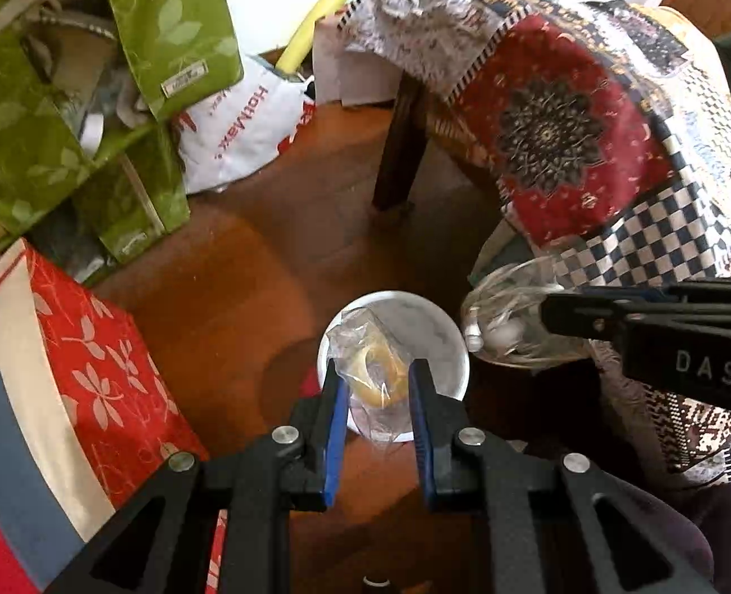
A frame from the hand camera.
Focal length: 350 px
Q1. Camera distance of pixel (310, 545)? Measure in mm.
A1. approximately 475 mm

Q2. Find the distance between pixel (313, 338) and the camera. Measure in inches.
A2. approximately 24 in

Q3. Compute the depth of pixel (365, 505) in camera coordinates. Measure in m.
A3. approximately 0.51 m

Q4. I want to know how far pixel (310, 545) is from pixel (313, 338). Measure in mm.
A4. approximately 376 mm

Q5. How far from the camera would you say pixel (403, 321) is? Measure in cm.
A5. approximately 48 cm

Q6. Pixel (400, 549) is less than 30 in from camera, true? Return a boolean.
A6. true

